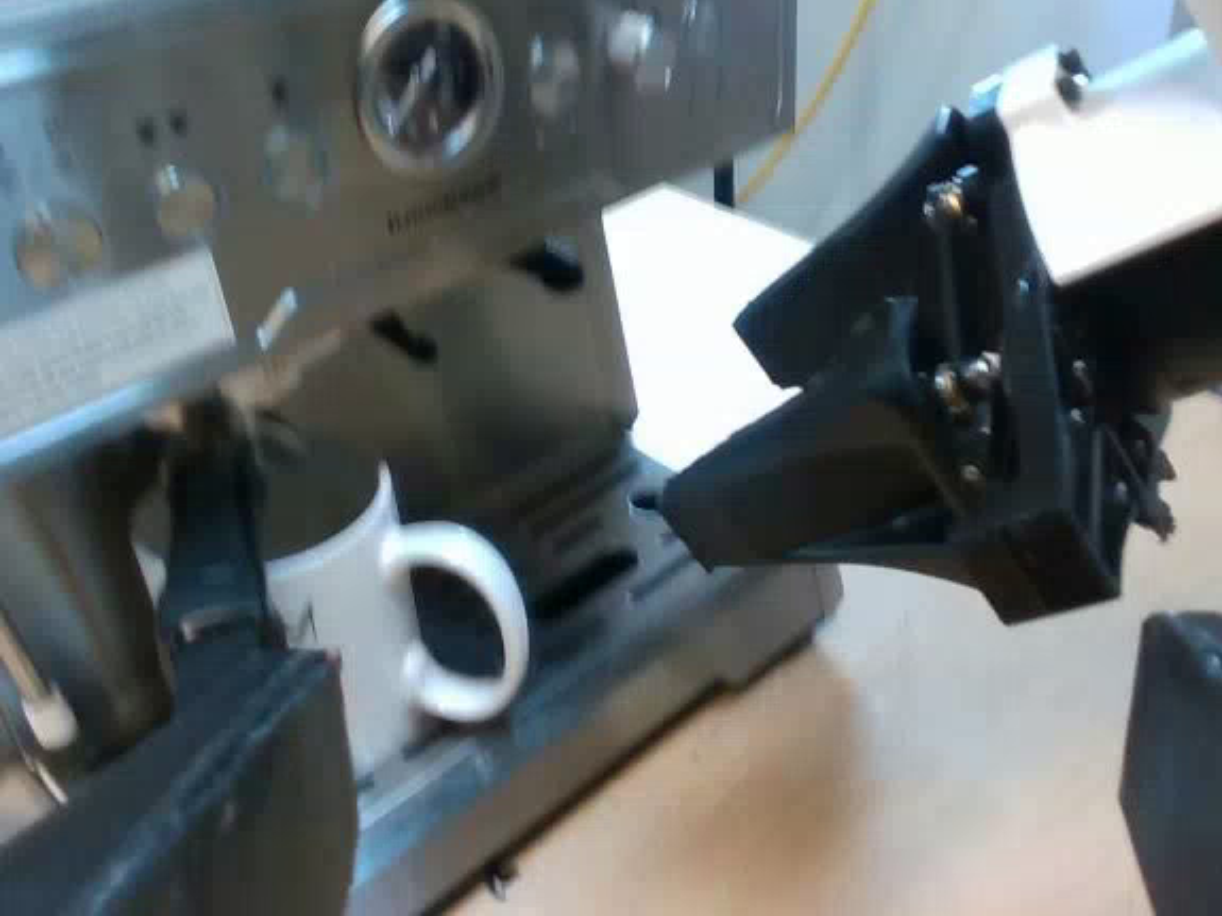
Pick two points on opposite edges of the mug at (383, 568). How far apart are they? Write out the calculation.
Physical size ≈ 10.1 cm
Opposite edges: (331, 451), (450, 719)
Apparent size = sqrt((450 - 331)^2 + (719 - 451)^2) = 293 px
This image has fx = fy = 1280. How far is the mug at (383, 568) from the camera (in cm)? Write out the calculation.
Depth = focal length * physical size / apparent size = 1280 * 10.1 / 293 = 44.1 cm
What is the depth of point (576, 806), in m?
0.50
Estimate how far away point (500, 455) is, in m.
0.57
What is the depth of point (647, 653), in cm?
49.4
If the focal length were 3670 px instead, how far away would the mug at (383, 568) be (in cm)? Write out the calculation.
Depth = focal length * physical size / apparent size = 3670 * 10.1 / 293 = 126.5 cm
